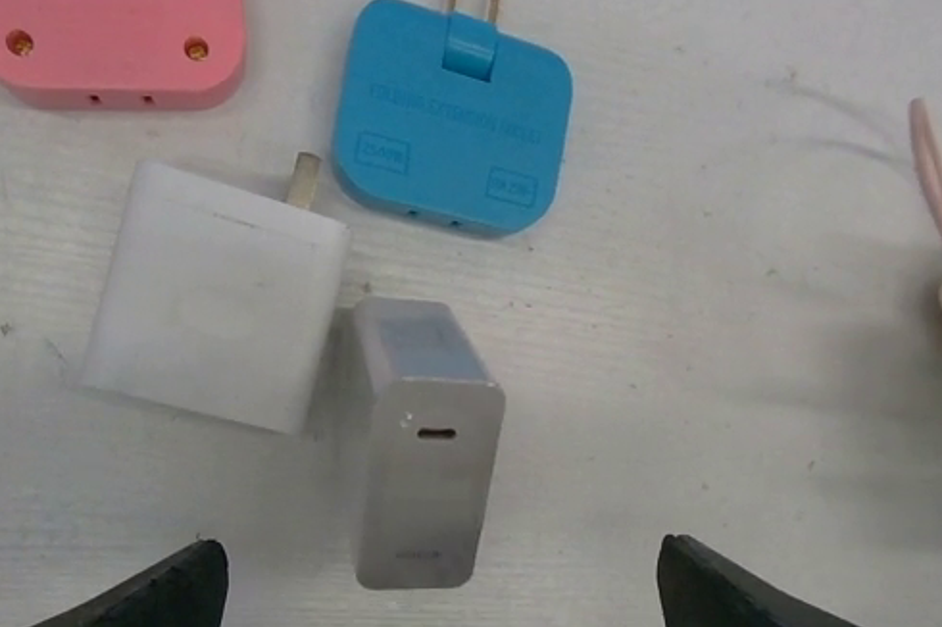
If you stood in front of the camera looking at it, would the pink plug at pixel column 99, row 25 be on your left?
no

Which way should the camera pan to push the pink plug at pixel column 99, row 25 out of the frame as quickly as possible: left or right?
right

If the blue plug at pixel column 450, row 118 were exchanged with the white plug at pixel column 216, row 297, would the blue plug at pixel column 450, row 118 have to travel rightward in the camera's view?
no

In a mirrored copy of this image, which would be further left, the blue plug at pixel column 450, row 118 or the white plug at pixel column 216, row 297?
the blue plug

